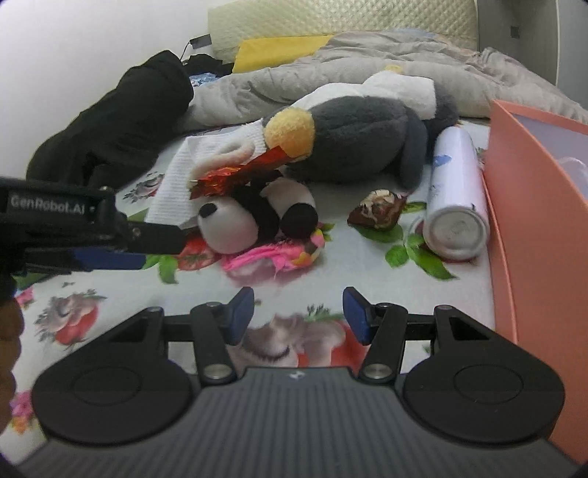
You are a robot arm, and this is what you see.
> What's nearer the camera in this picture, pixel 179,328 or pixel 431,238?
Pixel 179,328
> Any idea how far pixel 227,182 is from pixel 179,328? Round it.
16 cm
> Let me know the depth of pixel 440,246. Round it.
21 cm
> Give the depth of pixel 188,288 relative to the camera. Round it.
23 cm
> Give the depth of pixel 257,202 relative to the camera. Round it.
24 cm
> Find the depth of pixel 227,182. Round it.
22 cm
